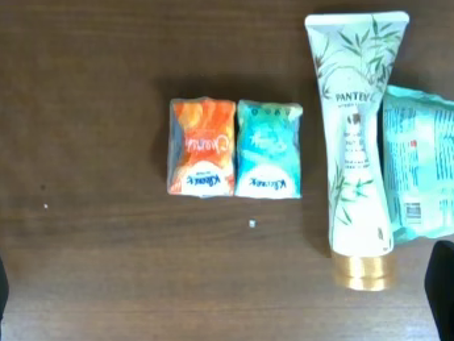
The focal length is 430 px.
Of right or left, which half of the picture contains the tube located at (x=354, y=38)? Right
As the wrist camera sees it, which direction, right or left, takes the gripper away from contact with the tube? Left
